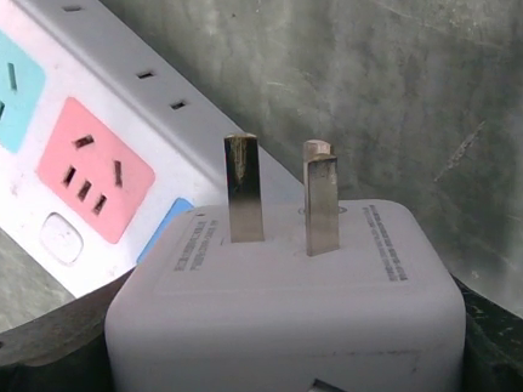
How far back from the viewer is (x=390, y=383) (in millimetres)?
82

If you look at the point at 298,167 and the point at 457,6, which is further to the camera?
the point at 298,167

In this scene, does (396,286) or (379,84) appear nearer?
(396,286)

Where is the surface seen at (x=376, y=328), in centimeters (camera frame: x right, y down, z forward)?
(1.8, 2.1, 8.1)

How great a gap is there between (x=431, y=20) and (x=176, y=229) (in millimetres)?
81

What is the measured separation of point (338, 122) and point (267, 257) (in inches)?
2.58

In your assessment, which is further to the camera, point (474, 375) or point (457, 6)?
point (457, 6)

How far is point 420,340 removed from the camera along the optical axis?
0.080m

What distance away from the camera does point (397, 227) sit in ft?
0.350

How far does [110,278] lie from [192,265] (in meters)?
0.085

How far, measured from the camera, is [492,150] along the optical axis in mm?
134

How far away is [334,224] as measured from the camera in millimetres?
98

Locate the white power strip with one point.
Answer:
(93, 163)

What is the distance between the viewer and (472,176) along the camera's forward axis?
0.139 meters

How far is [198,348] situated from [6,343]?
1.12 inches

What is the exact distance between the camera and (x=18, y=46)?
155mm

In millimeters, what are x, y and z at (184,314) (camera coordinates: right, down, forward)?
(-12, 19, 85)

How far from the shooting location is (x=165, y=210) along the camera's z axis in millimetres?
153

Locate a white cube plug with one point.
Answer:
(286,326)
